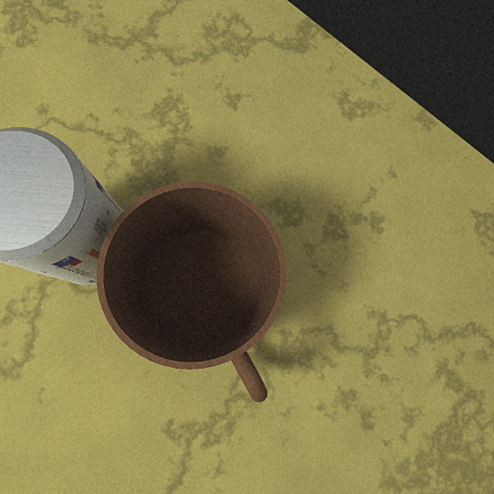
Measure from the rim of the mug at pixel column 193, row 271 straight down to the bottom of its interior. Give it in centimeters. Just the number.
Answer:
9.3
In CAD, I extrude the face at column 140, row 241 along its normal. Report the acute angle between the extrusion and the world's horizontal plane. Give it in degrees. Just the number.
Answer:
1
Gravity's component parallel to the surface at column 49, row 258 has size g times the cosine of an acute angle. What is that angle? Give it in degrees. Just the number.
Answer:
0
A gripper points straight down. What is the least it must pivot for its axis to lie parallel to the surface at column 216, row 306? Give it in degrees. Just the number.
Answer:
90
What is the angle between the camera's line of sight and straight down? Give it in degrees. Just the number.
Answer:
12
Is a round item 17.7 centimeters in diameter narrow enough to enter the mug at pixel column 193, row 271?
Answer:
No
